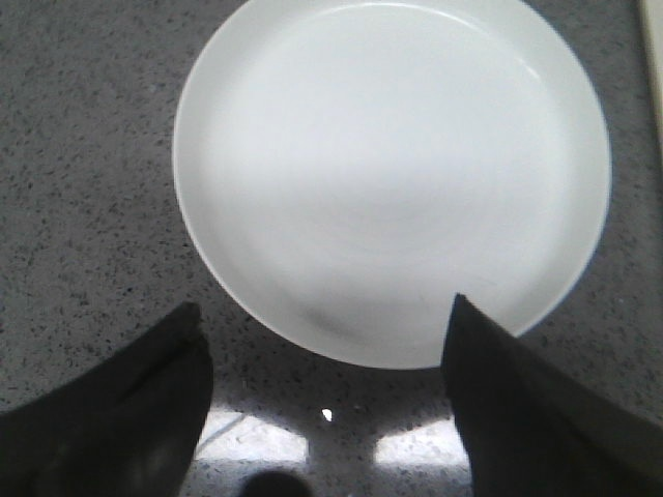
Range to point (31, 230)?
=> ~233 millimeters
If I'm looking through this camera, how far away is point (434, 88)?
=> ~243 millimeters
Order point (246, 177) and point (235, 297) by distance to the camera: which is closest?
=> point (235, 297)
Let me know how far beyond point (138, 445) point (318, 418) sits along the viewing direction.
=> ~131 millimeters
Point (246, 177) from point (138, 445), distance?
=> ~168 millimeters
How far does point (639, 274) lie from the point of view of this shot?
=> ~220 millimeters
